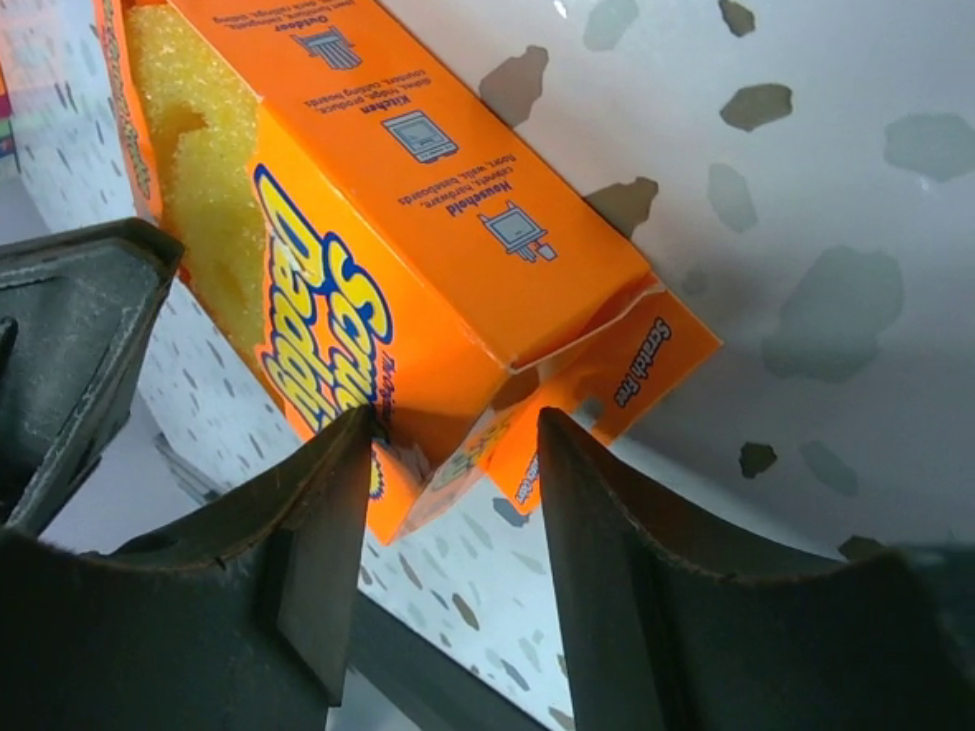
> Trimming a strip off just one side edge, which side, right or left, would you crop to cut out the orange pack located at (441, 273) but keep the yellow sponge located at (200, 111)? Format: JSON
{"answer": "right"}
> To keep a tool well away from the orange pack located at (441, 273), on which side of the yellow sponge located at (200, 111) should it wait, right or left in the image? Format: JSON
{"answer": "left"}
